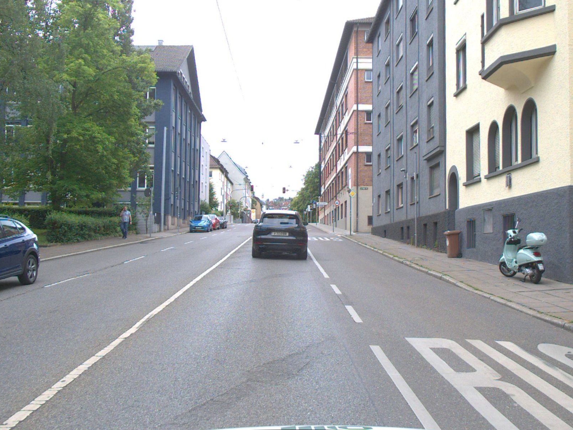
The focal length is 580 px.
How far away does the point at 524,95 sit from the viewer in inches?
611

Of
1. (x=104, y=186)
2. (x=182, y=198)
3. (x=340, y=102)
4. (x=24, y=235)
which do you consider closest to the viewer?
(x=24, y=235)

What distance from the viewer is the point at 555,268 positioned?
44.7 feet

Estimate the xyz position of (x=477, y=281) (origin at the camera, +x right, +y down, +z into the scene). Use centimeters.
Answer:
(464, 153, 1398)

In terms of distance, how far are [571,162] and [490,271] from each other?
381cm

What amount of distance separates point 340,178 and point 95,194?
134 feet

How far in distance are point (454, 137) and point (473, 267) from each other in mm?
6737

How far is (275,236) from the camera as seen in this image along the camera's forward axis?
1940cm

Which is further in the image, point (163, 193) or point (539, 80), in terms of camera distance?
point (163, 193)

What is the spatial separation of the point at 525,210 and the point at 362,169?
38065 millimetres

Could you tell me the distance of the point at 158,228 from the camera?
48.8 meters

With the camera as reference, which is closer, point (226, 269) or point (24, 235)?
point (24, 235)

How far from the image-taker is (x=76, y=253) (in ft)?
77.6

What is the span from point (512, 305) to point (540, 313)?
1.00m

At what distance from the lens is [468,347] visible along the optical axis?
22.8 feet

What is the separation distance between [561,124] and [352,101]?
42.2 m

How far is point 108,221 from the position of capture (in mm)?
34726

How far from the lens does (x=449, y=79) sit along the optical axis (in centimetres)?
2268

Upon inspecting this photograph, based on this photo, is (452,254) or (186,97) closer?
(452,254)

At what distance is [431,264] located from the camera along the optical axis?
1828 cm

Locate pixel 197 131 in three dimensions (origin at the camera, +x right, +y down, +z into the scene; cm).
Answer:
(-1097, -982, 7149)

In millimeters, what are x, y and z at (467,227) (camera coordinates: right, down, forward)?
(6333, 397, 20126)

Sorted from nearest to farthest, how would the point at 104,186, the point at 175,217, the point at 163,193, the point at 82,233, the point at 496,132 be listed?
the point at 496,132 < the point at 82,233 < the point at 104,186 < the point at 163,193 < the point at 175,217
